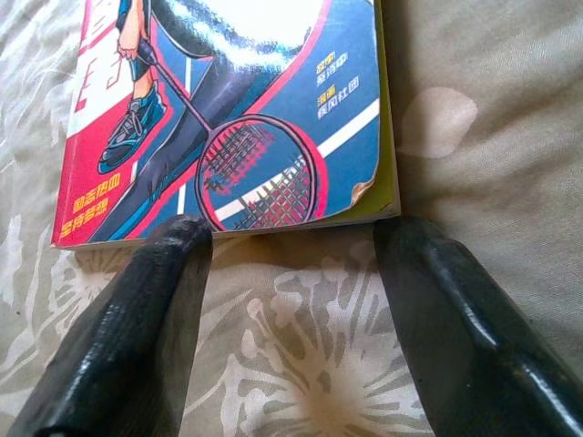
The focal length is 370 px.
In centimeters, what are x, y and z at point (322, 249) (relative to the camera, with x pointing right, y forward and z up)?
(1.1, 11.1, -1.0)

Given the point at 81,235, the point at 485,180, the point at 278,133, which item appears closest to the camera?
the point at 485,180

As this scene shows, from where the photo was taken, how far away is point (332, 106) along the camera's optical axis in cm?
9.6

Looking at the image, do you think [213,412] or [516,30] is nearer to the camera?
[516,30]

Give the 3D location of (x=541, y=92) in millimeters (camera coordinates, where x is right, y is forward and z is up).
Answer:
(58, 81, 29)

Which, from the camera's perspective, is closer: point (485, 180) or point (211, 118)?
point (485, 180)

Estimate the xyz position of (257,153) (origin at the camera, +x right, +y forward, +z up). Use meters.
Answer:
(-0.010, 0.109, 0.020)

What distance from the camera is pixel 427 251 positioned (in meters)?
0.07

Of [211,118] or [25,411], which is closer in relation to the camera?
[25,411]

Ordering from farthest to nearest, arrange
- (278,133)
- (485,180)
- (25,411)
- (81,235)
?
(81,235), (278,133), (485,180), (25,411)

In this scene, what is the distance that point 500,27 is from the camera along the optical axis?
0.286 feet

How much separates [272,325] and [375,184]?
0.184ft

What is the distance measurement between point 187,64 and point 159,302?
0.11m

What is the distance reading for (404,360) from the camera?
93 millimetres

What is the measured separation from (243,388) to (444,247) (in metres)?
0.08

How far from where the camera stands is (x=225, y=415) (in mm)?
114

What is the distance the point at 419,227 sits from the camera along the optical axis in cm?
8.3

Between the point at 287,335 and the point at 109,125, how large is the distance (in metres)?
0.12

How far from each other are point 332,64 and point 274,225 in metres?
0.05

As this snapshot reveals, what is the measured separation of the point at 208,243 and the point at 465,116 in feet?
0.24

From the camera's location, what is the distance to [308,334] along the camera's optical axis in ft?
0.35

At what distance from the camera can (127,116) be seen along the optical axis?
155 mm

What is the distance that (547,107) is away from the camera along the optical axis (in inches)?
3.19
